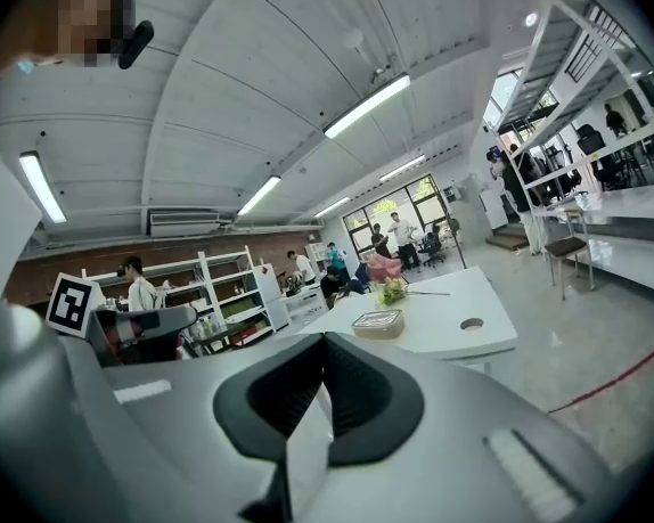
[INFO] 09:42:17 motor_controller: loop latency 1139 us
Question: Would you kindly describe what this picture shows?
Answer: It is a wide-angle view past a gripper's dark fingers into a bright, busy workshop or lab, with a white table, shelves, several people and a staircase leading to an upper level.

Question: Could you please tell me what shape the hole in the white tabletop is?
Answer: The hole in the white tabletop is round.

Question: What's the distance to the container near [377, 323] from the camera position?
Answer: 0.49 m

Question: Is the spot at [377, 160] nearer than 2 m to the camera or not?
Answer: Nope

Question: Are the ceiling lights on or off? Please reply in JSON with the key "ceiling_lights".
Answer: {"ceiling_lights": "on"}

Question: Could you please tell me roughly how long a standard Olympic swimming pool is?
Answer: A standard Olympic swimming pool is 50 metres long.

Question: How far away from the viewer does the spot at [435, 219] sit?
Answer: 4.35 m

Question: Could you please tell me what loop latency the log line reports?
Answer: The log line reports a loop latency of 1139 us.

